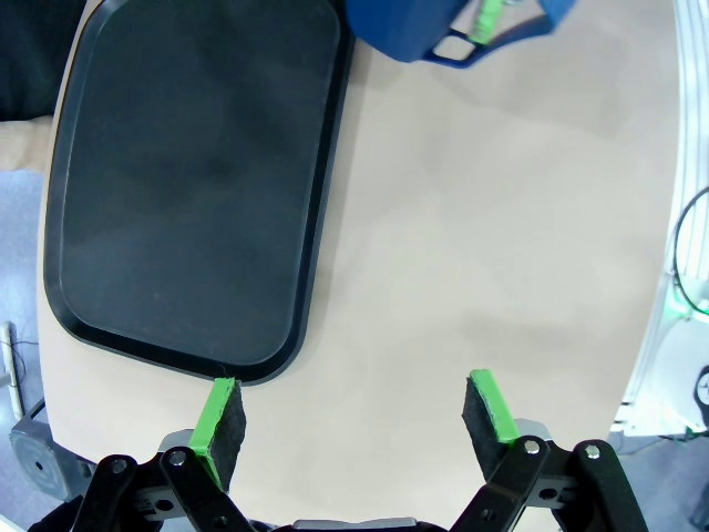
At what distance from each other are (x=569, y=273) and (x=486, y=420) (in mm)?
235

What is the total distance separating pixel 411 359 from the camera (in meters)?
0.316

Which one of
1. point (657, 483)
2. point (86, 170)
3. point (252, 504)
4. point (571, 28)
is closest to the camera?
point (571, 28)

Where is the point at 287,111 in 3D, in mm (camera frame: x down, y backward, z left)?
(-124, -289, 51)

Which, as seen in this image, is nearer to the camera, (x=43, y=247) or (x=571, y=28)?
(x=571, y=28)

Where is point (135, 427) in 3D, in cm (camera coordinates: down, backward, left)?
(15.4, -34.2, 21.9)

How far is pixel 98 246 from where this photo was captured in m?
0.313

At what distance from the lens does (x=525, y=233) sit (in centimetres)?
29.7

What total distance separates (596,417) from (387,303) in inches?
9.31

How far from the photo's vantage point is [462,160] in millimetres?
291

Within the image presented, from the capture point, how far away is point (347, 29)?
0.273 m

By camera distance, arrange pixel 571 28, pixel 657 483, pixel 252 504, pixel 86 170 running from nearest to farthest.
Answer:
pixel 571 28, pixel 86 170, pixel 252 504, pixel 657 483

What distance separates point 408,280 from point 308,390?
0.404 ft

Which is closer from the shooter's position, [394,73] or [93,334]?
[394,73]

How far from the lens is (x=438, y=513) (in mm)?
341

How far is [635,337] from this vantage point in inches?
11.98

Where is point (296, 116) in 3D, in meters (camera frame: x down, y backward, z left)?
(-0.119, -0.289, 0.044)

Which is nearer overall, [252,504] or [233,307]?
[233,307]

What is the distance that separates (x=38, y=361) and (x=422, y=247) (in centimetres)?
179.5

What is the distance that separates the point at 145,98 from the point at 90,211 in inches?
4.46

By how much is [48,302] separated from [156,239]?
144 mm

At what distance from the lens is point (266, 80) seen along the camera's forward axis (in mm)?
285

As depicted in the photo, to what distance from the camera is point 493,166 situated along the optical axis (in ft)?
0.951
